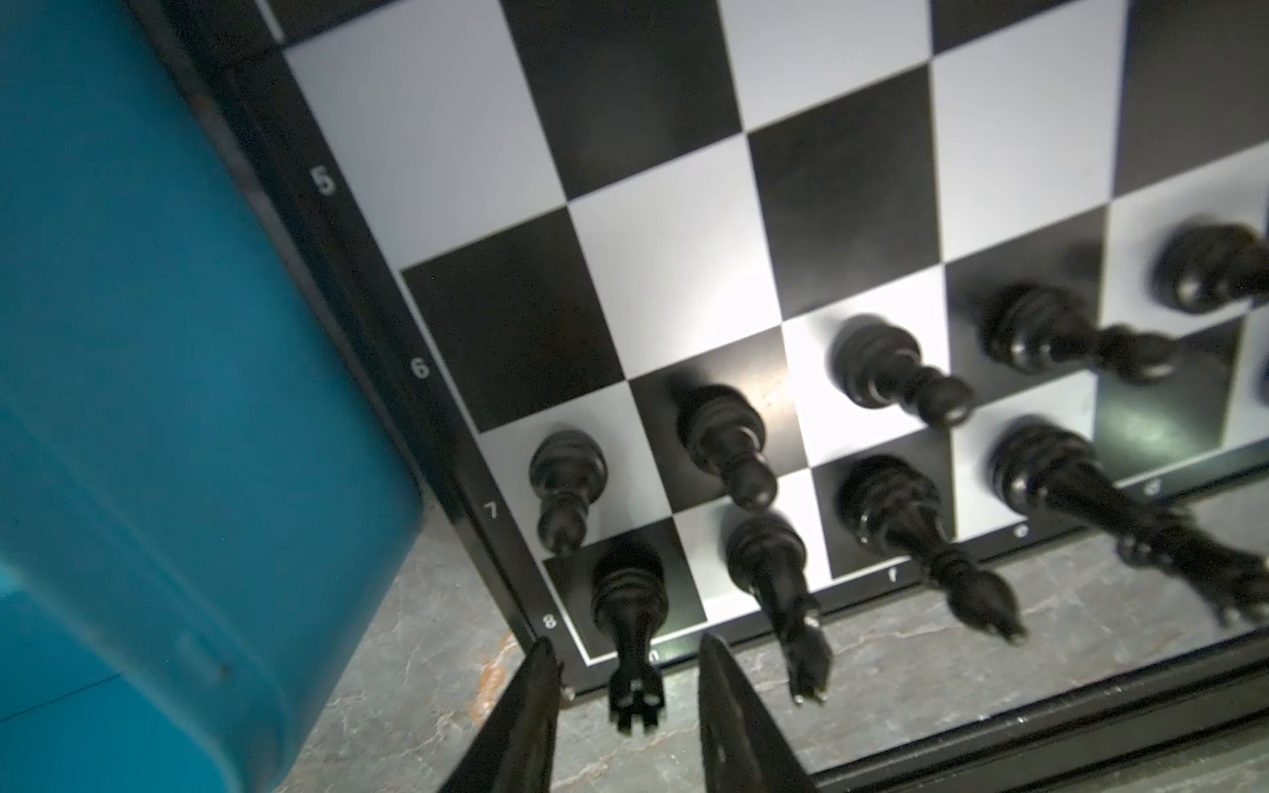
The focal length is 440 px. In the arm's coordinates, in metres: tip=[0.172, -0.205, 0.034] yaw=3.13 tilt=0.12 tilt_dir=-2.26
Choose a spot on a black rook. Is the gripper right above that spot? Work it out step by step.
Black rook: at (628, 603)
Spot straight below the gripper: (626, 660)
Error right in the picture ≈ 0.001 m
Error up in the picture ≈ 0.010 m
Picture right, in the arm's axes = (cos(yaw), sin(yaw)) = (cos(3.13), sin(3.13)) = (-1.000, 0.012)
Picture up, in the arm's axes = (-sin(yaw), cos(yaw)) = (-0.012, -1.000)
Move = error right × picture right + error up × picture up = 0.001 × (-1.000, 0.012) + 0.010 × (-0.012, -1.000) = (-0.001, -0.010) m
New position = tip + move = (0.172, -0.205) + (-0.001, -0.010) = (0.171, -0.215) m
Length of the move = √((-0.001)² + (-0.010)²) = 0.010 m
Lined up (within 0.02 m)? 0.010 < 0.02, so yes
